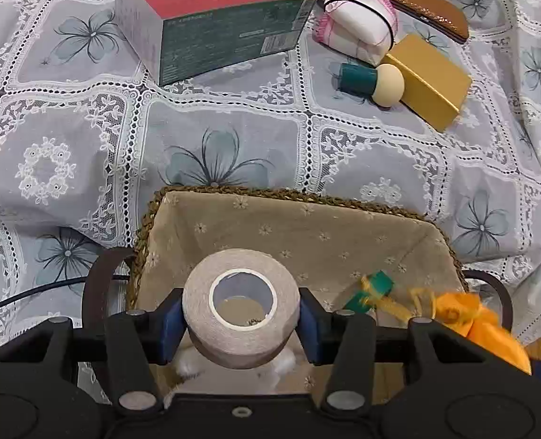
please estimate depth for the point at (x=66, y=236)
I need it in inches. 9.8 in.
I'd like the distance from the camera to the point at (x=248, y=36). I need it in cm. 24.3 cm.
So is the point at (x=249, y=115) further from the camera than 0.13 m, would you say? Yes.
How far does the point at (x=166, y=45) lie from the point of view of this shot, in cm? 20.3 cm.
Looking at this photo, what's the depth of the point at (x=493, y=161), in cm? 30.4 cm.
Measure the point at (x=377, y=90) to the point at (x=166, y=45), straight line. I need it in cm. 17.2 cm.
